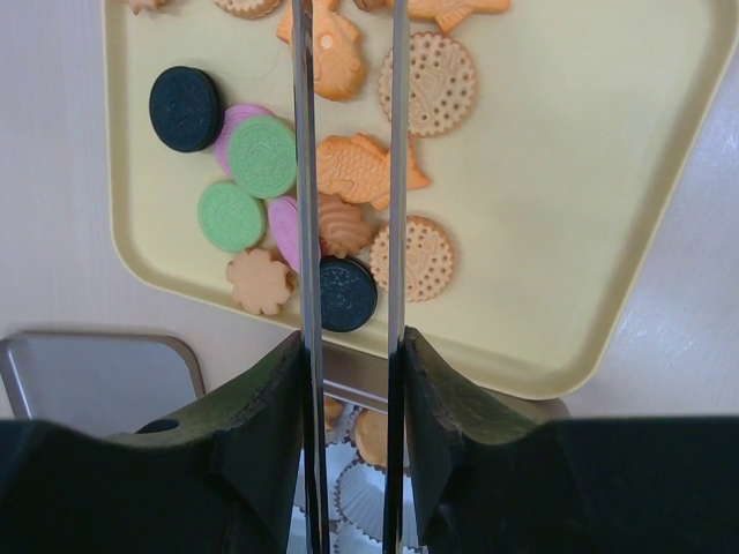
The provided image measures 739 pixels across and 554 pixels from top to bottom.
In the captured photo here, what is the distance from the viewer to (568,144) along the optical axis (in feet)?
0.74

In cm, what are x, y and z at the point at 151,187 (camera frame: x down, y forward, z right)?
(-6.0, 29.1, -14.1)

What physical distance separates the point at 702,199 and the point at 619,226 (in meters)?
0.04

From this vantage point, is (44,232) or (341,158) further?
(44,232)

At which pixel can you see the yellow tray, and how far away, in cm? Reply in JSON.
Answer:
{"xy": [601, 231], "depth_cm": 23.4}

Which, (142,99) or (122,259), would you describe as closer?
(142,99)

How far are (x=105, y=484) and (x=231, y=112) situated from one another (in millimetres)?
251

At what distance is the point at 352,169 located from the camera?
240 millimetres

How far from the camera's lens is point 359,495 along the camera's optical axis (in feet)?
1.02

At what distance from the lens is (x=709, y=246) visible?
8.88 inches

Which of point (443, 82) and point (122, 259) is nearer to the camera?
point (443, 82)

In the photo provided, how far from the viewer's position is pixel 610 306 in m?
0.24

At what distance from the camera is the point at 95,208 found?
0.31 metres

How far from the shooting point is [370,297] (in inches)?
10.45

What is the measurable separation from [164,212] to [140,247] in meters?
0.03

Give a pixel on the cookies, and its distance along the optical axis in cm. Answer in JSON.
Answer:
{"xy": [358, 171], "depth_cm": 24.1}

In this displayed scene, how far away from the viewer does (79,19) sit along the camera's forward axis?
0.27 meters

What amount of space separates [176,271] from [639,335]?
0.945ft

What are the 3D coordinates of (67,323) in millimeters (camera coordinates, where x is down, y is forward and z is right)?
(33, 350, -235)
